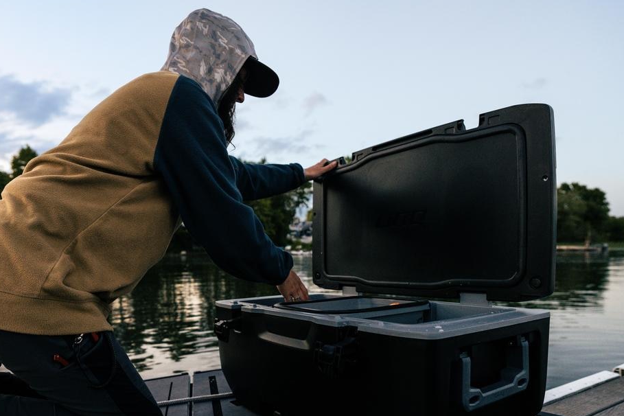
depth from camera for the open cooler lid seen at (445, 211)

113.6cm

